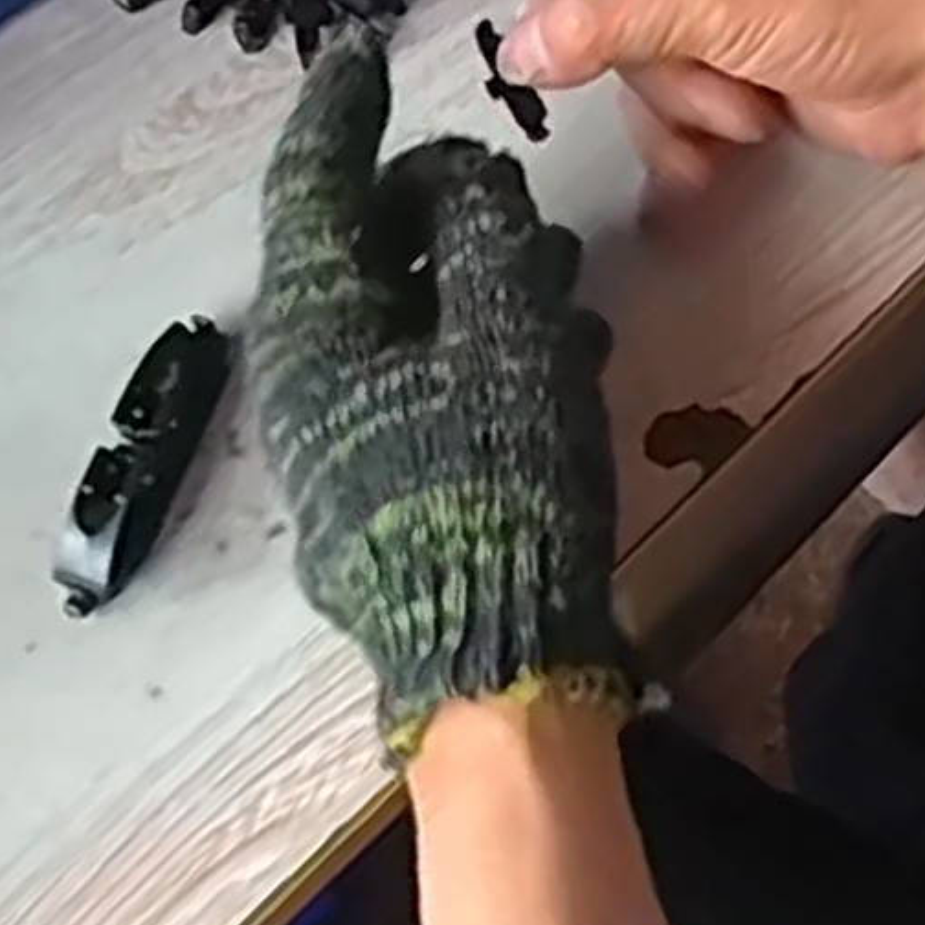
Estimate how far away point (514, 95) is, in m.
0.37
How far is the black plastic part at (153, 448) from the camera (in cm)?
37.7
